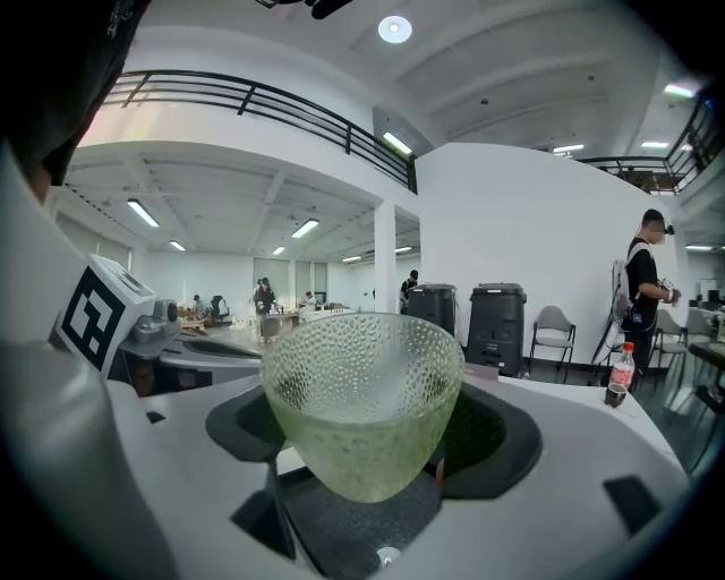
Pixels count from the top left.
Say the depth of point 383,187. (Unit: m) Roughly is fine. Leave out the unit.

2.3

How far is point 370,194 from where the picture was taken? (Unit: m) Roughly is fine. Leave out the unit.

2.2

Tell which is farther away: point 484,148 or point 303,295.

point 303,295

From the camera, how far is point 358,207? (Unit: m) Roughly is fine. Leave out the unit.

3.0

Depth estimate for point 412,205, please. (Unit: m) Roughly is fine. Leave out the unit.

2.8

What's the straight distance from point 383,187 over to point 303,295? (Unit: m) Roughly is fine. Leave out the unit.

4.0

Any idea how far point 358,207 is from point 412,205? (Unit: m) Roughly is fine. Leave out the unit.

1.0

